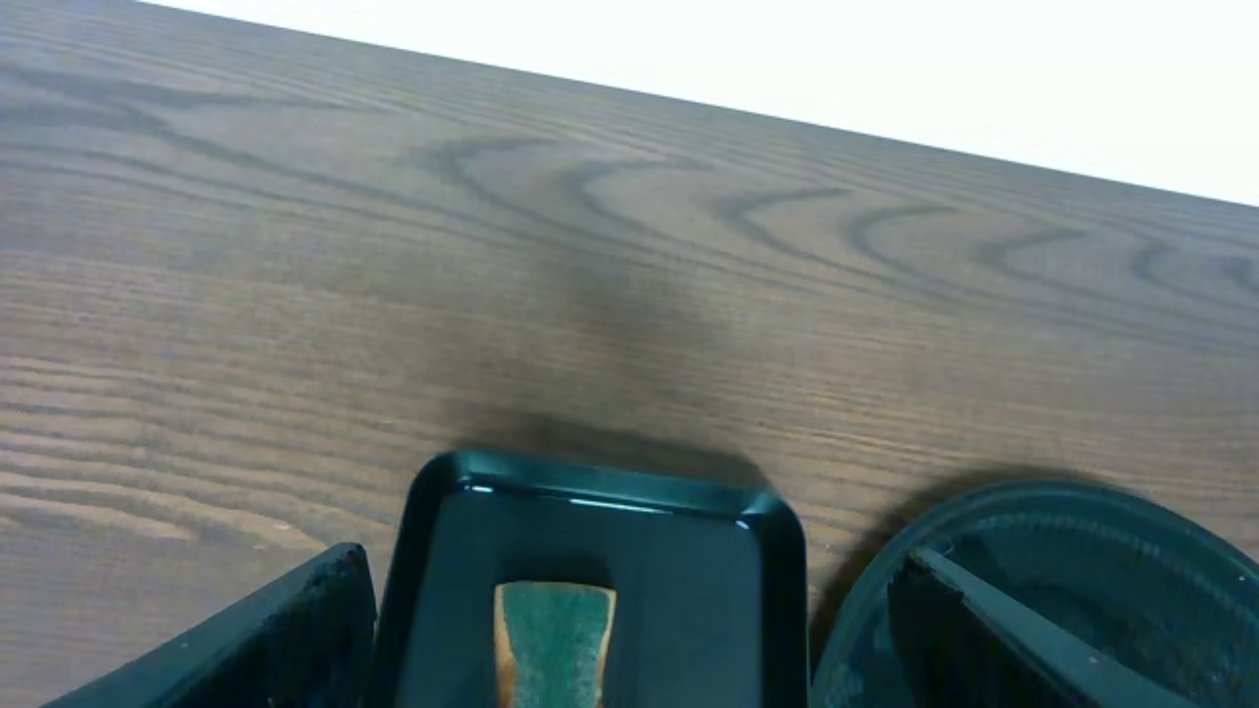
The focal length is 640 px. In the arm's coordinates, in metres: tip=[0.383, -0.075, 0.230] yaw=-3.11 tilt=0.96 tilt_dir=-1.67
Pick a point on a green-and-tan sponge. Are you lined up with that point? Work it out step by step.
Green-and-tan sponge: pixel (555, 636)
Going straight down, the gripper lands at: (539, 655)
Error right in the image ≈ 0.007 m
Error up in the image ≈ 0.008 m
Image right, in the arm's axes = (cos(yaw), sin(yaw)) = (cos(-3.11), sin(-3.11)) = (-1.000, -0.032)
Image up, in the arm's axes = (-sin(yaw), cos(yaw)) = (0.032, -1.000)
Move = error right × image right + error up × image up = 0.007 × (-1.000, -0.032) + 0.008 × (0.032, -1.000) = (-0.007, -0.008) m
Target = tip + move = (0.383, -0.075) + (-0.007, -0.008) = (0.376, -0.083) m
Length of the move = √((-0.007)² + (-0.008)²) = 0.011 m
Lined up (within 0.02 m)? 0.011 < 0.02, so yes
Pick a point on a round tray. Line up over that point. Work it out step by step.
Round tray: pixel (1102, 541)
Going straight down, the gripper lands at: (539, 655)
Error right in the image ≈ 0.325 m
Error up in the image ≈ 0.068 m
Image right, in the arm's axes = (cos(yaw), sin(yaw)) = (cos(-3.11), sin(-3.11)) = (-1.000, -0.032)
Image up, in the arm's axes = (-sin(yaw), cos(yaw)) = (0.032, -1.000)
Move = error right × image right + error up × image up = 0.325 × (-1.000, -0.032) + 0.068 × (0.032, -1.000) = (-0.323, -0.078) m
Target = tip + move = (0.383, -0.075) + (-0.323, -0.078) = (0.060, -0.153) m
Length of the move = √((-0.323)² + (-0.078)²) = 0.332 m
Lined up before moving (within 0.02 m)? 0.332 ≥ 0.02, so no
